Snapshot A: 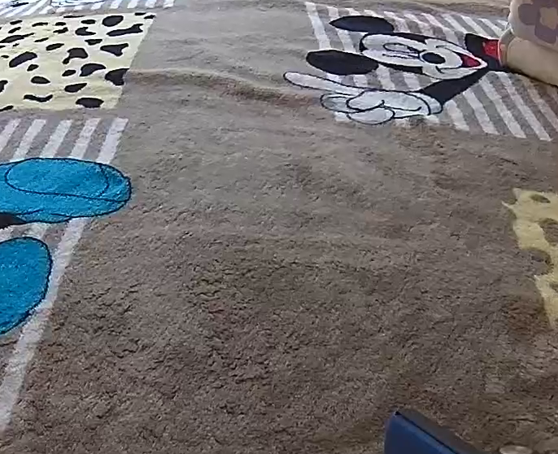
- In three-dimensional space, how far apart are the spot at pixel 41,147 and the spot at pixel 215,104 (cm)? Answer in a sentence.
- The real-world distance between the spot at pixel 41,147 and the spot at pixel 215,104 is approximately 14.5 cm.
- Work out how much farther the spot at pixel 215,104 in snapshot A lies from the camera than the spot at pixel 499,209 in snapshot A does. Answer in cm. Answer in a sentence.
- Relative to the camera, the spot at pixel 215,104 in snapshot A is deeper than the spot at pixel 499,209 in snapshot A by 11.0 cm.
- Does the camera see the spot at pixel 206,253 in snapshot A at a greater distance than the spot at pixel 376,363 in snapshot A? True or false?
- True
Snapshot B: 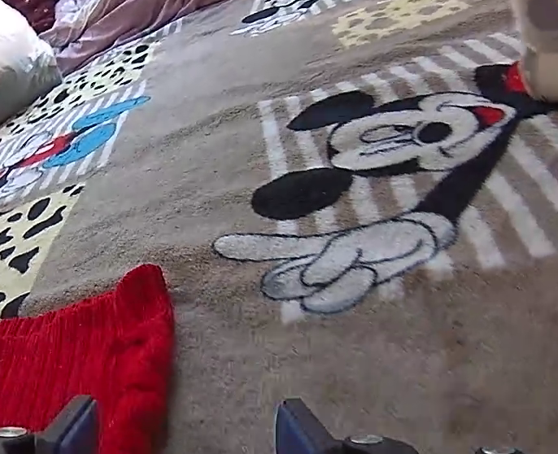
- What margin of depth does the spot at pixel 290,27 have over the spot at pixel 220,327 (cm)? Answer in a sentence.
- The range offset of the spot at pixel 290,27 beyond the spot at pixel 220,327 is 45.5 cm.
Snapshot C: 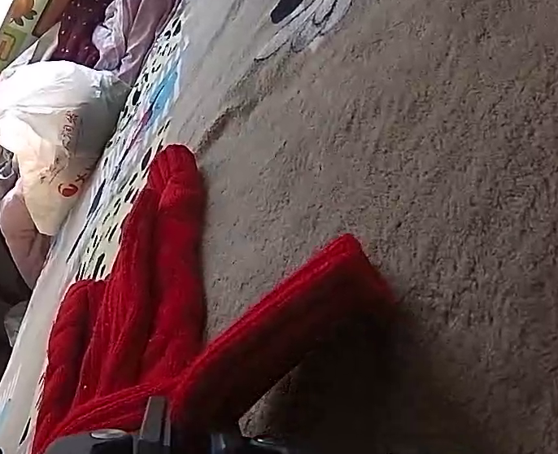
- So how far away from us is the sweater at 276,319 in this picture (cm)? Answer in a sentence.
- The scene depth at the sweater at 276,319 is 13.8 cm.
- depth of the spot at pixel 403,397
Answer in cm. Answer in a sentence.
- Measured from the camera, the spot at pixel 403,397 is 13.7 cm away.
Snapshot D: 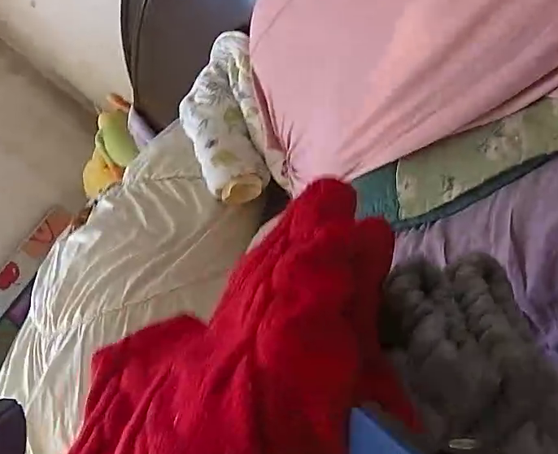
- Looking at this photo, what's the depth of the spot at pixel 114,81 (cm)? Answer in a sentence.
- The spot at pixel 114,81 appears at a camera distance of 152.4 cm.
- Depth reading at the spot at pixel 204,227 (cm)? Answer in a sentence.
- The scene depth at the spot at pixel 204,227 is 78.5 cm.
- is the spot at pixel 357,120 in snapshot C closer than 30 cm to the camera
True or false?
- True
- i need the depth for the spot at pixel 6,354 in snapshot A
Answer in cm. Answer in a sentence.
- The z-distance from the camera to the spot at pixel 6,354 in snapshot A is 27.7 cm.
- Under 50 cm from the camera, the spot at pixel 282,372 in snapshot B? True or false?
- True
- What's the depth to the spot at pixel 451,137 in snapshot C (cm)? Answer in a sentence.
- The estimated depth of the spot at pixel 451,137 in snapshot C from the camera is 16.9 cm.
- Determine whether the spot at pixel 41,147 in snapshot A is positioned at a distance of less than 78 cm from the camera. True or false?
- True
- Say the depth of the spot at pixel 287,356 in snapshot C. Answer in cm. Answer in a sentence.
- The spot at pixel 287,356 in snapshot C is at a depth of 14.0 cm.
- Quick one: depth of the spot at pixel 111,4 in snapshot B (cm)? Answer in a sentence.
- The spot at pixel 111,4 in snapshot B is at a depth of 119.3 cm.
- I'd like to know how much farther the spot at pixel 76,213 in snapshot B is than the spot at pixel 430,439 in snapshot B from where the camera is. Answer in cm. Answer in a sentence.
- The extra depth of the spot at pixel 76,213 in snapshot B over the spot at pixel 430,439 in snapshot B is 29.1 cm.
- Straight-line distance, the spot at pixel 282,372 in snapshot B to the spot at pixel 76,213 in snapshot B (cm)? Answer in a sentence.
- A straight line from the spot at pixel 282,372 in snapshot B to the spot at pixel 76,213 in snapshot B would be 30.0 cm long.
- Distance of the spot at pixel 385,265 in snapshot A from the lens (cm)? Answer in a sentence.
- Along the camera's viewing axis, the spot at pixel 385,265 in snapshot A is 33.2 cm out.
